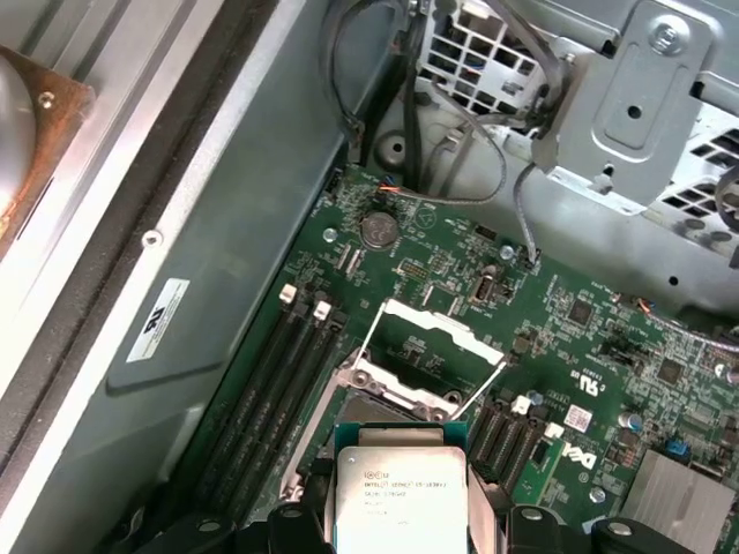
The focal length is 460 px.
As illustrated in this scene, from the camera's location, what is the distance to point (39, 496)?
0.11m

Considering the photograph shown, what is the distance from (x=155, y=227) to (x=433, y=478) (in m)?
0.11

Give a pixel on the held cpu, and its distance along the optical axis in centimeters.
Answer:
(398, 491), 14.5 centimeters

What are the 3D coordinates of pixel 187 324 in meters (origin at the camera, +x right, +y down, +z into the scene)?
(-0.070, 0.016, 0.176)

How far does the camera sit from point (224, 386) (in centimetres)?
25.4

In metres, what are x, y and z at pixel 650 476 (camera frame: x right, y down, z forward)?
(0.149, 0.103, 0.240)

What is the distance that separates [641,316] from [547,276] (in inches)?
2.26

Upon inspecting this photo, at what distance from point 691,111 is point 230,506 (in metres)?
0.29

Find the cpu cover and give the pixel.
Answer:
[449, 329]

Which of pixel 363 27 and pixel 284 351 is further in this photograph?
pixel 284 351

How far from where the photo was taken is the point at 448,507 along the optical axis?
144 mm

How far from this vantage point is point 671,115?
0.18m

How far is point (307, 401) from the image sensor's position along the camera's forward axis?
0.25 meters

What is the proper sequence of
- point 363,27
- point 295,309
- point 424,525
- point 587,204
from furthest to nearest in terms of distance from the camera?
point 587,204, point 295,309, point 363,27, point 424,525

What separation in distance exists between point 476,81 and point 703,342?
19.4 cm

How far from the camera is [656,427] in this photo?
25.1 centimetres

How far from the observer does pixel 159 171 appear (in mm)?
112

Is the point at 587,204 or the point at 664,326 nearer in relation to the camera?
the point at 664,326

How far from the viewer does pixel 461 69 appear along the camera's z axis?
24.2cm
